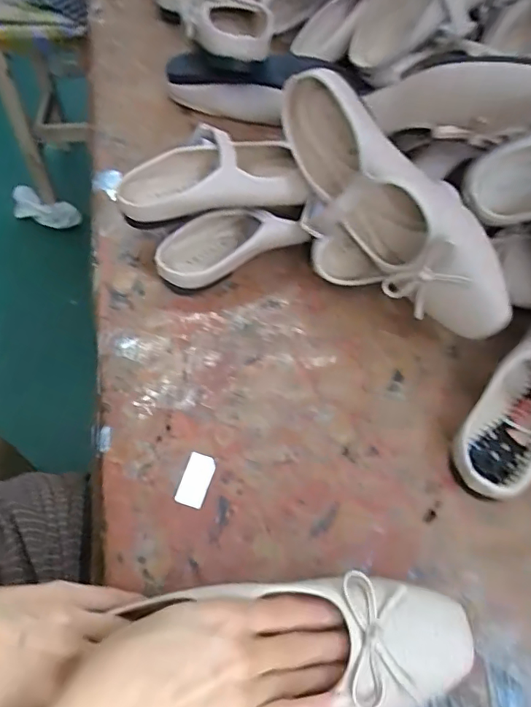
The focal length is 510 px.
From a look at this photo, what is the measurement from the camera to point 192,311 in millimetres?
473

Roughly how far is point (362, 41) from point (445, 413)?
0.41 meters

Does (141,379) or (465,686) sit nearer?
(465,686)

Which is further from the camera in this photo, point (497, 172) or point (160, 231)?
point (160, 231)

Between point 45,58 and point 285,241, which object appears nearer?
point 285,241

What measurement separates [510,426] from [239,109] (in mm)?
451

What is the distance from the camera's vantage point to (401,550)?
36.7 cm

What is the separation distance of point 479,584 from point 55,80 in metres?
1.60

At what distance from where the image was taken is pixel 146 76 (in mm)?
640

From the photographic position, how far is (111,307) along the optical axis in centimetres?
47.0

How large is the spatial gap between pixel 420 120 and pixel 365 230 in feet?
0.31

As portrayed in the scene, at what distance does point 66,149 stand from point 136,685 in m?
1.68

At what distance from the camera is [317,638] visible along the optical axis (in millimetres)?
307

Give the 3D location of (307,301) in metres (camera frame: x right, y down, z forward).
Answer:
(0.039, -0.049, 0.485)

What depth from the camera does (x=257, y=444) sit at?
40.7 cm

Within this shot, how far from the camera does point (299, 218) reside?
48.1cm

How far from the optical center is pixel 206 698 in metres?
0.25

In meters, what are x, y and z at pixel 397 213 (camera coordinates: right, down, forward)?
(0.108, -0.114, 0.425)

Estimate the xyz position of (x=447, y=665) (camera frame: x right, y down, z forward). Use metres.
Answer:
(0.111, 0.191, 0.304)

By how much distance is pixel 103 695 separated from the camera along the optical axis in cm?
23.2

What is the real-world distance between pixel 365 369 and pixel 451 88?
0.23 m

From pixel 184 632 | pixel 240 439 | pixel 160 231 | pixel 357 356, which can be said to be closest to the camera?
pixel 184 632

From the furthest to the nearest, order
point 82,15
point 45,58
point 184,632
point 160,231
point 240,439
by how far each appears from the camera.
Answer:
point 45,58 > point 82,15 > point 160,231 > point 240,439 > point 184,632
